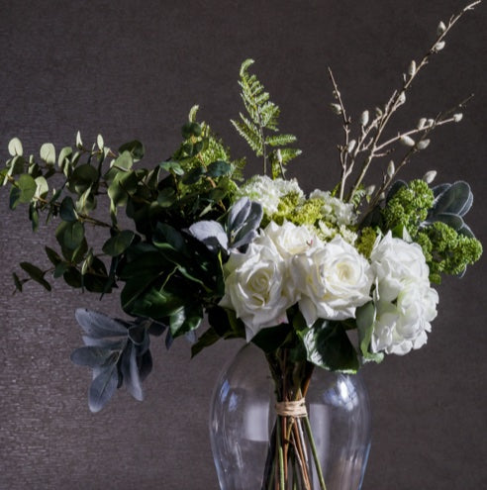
the leaf cluster at <115, 354> width estimate ... 0.1 m.
depth to the fern frond at <262, 123> ... 1.6 m.
distance camera to the string tie at <292, 409> ... 1.6 m.
